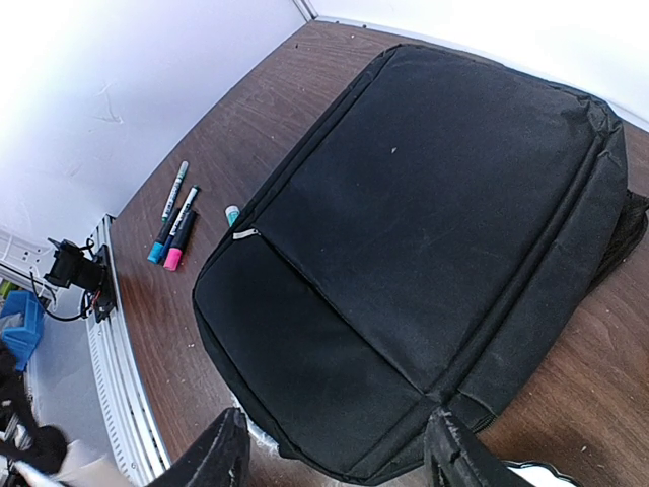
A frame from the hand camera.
Estimate the distance between the camera and the surface at (341, 61). [centimeters] Digits only.
56.3
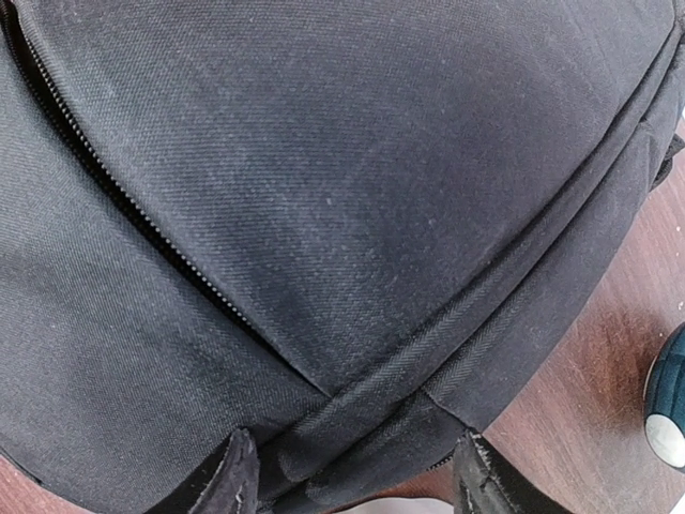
Estimate the distance between the camera and the surface at (452, 289). [centimeters] Digits only.
11.1
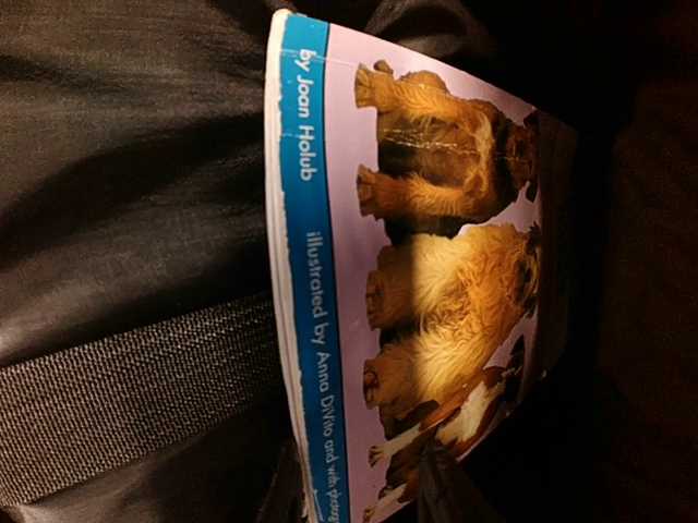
Estimate the distance between the camera and the surface at (386, 75). [centimeters] Digits only.
8.8
